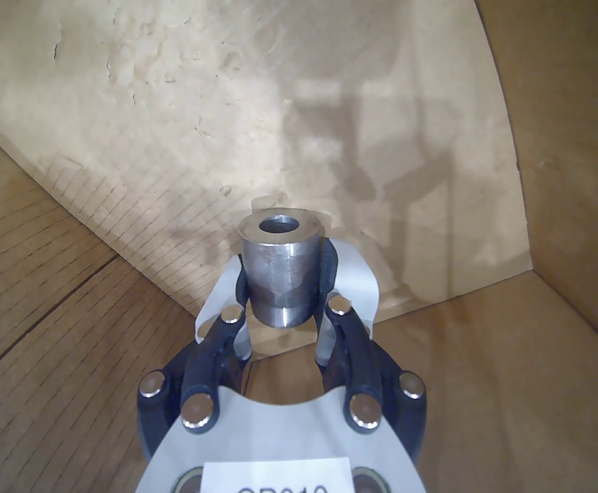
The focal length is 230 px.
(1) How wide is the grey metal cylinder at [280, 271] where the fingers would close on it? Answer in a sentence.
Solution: The grey metal cylinder at [280, 271] is roughly 3.4 cm across.
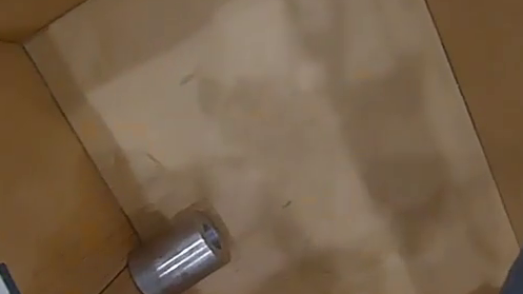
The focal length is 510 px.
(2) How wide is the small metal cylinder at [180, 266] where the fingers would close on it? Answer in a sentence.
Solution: The small metal cylinder at [180, 266] is roughly 3.6 cm across.
